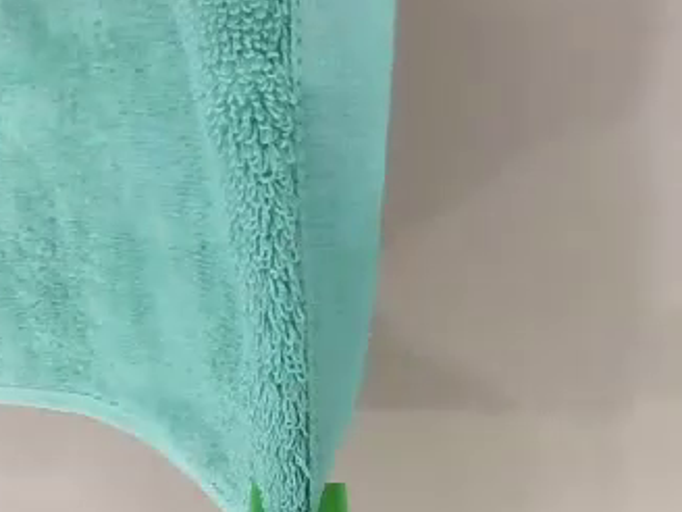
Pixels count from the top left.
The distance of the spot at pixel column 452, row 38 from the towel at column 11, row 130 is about 0.145 metres.
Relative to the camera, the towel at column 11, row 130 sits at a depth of 0.234 metres.
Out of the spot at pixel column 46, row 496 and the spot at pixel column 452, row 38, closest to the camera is the spot at pixel column 452, row 38.
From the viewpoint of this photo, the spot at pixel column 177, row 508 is 0.258 metres away.
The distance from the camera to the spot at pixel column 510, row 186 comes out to 0.218 metres.
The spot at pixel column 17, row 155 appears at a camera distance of 0.236 metres.
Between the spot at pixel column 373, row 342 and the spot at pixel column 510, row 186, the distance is 0.064 metres.
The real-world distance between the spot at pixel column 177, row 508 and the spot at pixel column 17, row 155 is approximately 0.137 metres.
